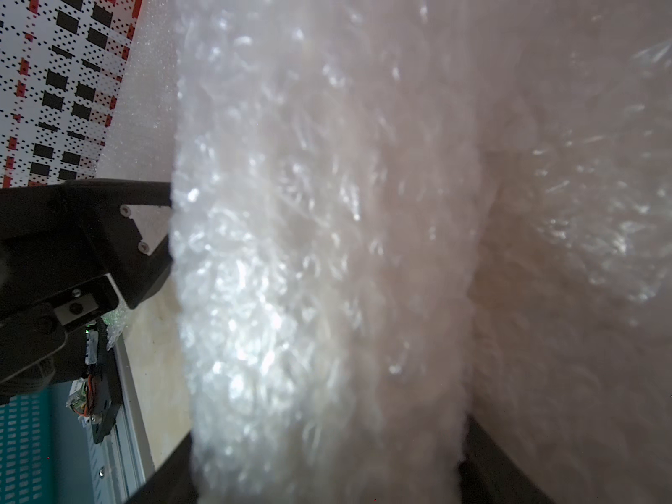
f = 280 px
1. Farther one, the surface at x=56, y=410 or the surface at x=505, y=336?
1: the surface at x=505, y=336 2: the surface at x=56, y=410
2
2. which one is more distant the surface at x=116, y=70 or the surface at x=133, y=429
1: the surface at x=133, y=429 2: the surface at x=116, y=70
2
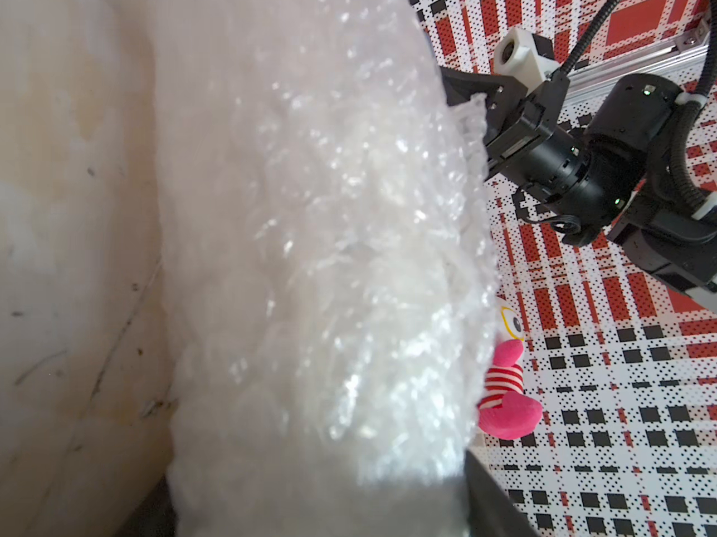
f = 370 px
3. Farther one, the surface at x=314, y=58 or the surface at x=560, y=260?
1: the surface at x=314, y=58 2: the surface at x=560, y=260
2
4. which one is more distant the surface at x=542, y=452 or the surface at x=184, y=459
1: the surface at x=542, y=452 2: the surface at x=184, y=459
1
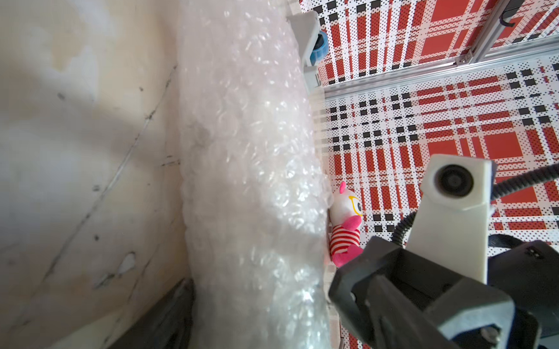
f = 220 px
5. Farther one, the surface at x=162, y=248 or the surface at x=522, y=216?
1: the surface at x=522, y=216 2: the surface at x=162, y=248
1
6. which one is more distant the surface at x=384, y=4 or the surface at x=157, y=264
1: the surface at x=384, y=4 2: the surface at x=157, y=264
1
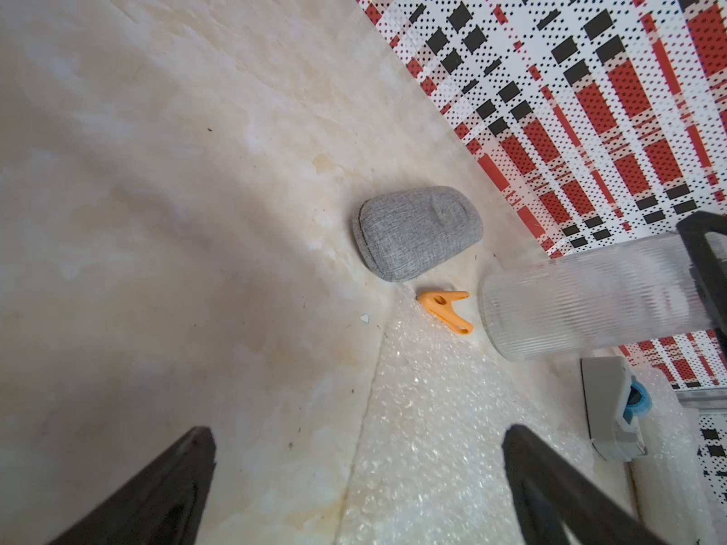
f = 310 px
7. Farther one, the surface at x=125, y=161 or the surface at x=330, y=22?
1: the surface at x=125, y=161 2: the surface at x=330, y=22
2
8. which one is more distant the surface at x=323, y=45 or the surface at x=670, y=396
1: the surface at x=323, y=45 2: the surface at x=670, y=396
2
